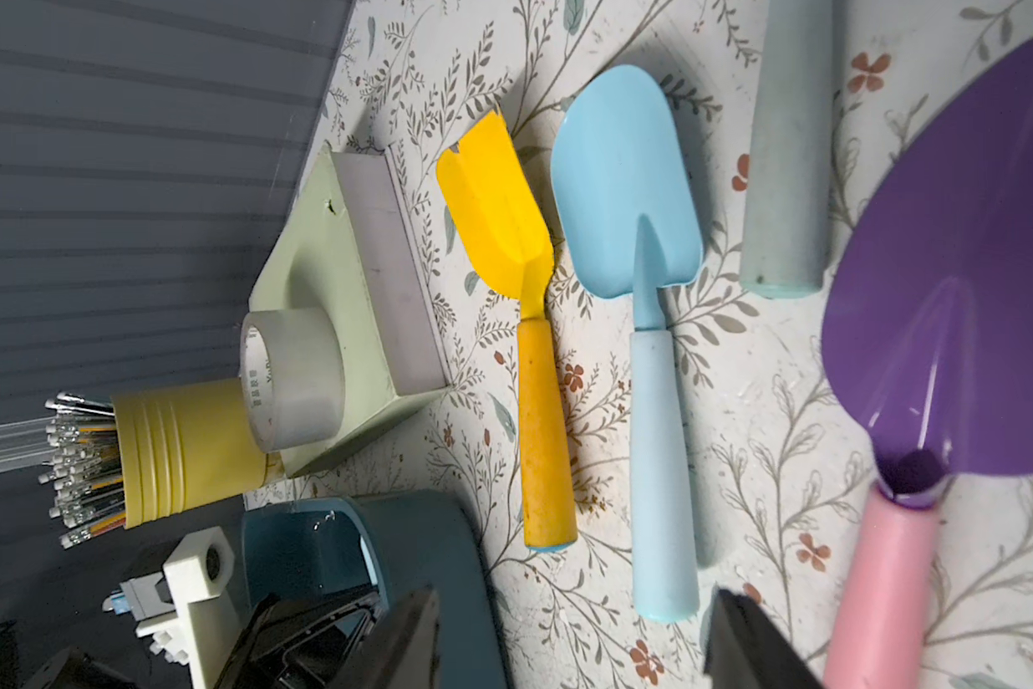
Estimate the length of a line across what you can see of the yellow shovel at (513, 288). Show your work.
True size ≈ 19.8 cm
Edges: (474, 126), (574, 539)
Size in pixels = sqrt((574 - 474)^2 + (539 - 126)^2) = 425 px
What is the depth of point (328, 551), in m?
0.549
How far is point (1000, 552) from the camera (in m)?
0.156
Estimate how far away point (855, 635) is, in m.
0.162
